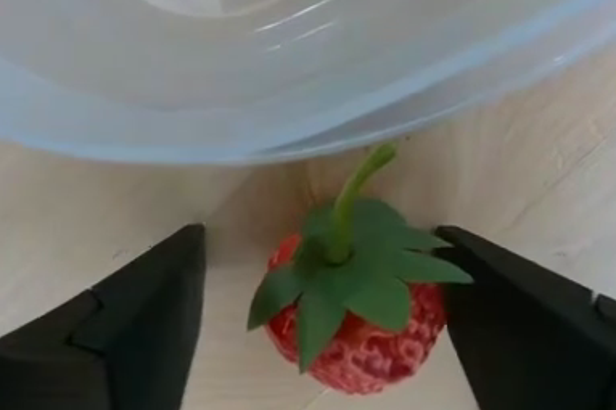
How much left-right adjustment before the fingers are lined up with the red strawberry at (359, 312)? Answer in a sentence. -> To be in line with the red strawberry at (359, 312), the fingertips should slide 0.6 centimeters right.
